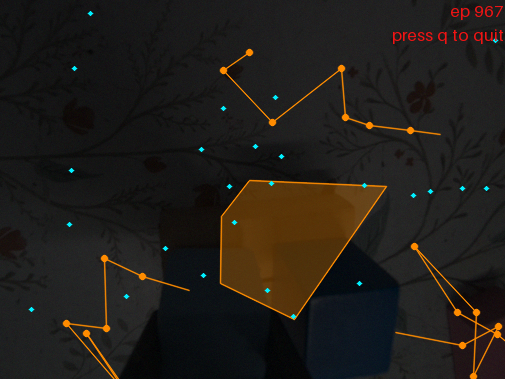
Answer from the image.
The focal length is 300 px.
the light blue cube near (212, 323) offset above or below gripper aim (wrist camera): Up 1.5 cm.
